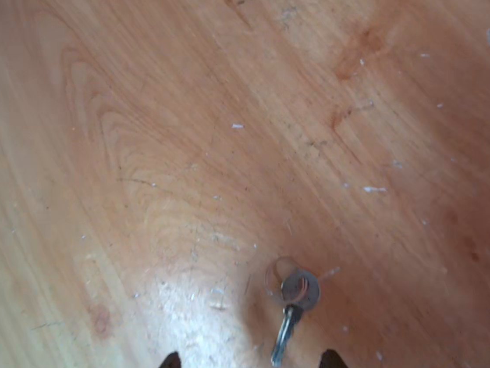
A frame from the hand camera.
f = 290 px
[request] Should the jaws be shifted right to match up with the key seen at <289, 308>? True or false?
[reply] true
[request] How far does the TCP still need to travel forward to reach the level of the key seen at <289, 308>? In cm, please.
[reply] 3.3 centimeters.
